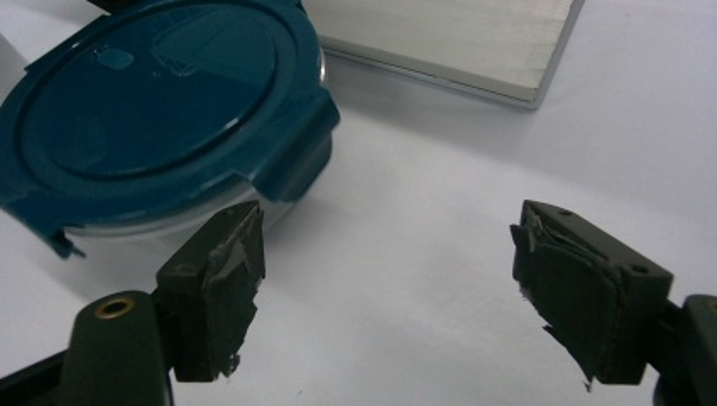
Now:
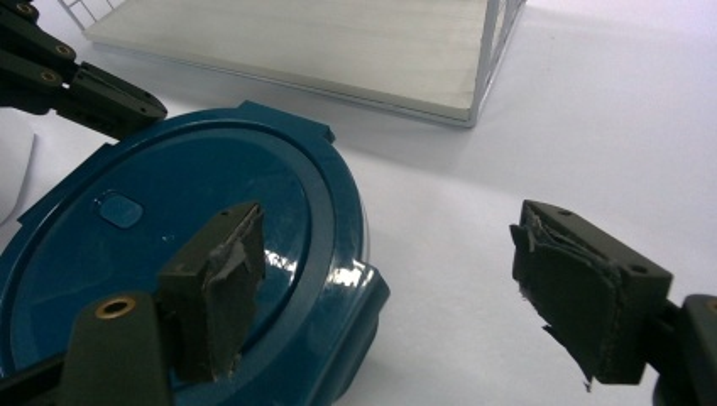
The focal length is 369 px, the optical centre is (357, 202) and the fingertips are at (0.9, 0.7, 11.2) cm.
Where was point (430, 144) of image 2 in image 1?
[490, 127]
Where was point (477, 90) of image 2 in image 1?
[545, 69]
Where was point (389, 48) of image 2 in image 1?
[444, 16]
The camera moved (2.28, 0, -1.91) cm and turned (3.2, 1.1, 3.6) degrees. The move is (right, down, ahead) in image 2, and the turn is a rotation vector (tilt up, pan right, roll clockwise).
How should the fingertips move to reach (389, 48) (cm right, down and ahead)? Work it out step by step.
Match in image 1: (444, 16)
Lens distortion: small
With the camera's turn undone = (444, 16) rotated by (-3.2, -1.1, -3.6) degrees = (424, 37)
Parallax in x = 424 - 389 = 35 px
Pixels from centre = 424 - 357 = 67 px
Depth = (focal length × move right - pixels from centre × move ahead) / parallax = (369 × 2.28 - 67 × (-1.91)) / 35 = (841.32 - (-127.97)) / 35 = 969.29 / 35 = 27.7 cm
Right of the camera = (x - centre x) × depth / focal length = (389 - 357) × 27.7 / 369 = 2.4 cm
Down from the camera = (y - centre y) × depth / focal length = (48 - 202) × 27.7 / 369 = -11.6 cm
Offset = (right, down, depth) - fingertips = (2.4, -11.6, 27.7) - (0.9, 0.7, 11.2) = (1.5, -12.3, 16.5) cm
If I closed now, would that point be between the fingertips? no
